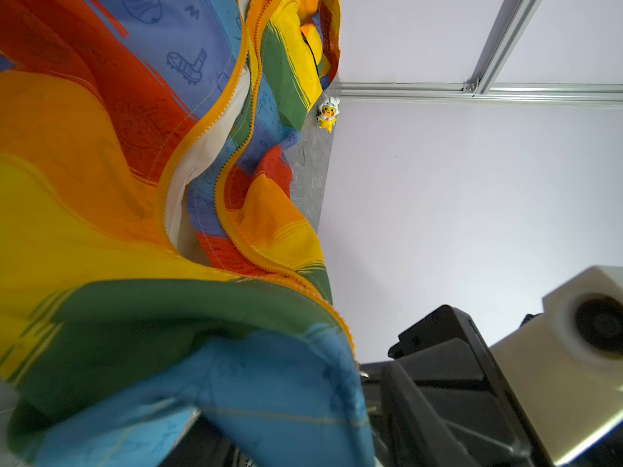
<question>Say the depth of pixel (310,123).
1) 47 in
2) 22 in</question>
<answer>2</answer>
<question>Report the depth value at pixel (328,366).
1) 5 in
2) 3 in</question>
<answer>2</answer>
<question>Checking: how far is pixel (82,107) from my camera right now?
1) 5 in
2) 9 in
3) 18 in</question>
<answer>1</answer>
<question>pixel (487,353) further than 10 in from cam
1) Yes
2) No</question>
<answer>2</answer>
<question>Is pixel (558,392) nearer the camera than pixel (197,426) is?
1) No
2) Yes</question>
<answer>1</answer>
